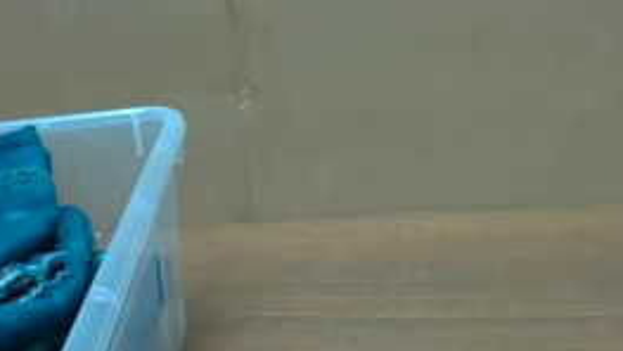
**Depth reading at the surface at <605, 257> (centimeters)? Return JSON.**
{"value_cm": 53.3}

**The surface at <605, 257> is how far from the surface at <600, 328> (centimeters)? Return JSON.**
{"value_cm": 9.4}

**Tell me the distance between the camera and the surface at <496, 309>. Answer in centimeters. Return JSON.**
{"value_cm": 48.1}

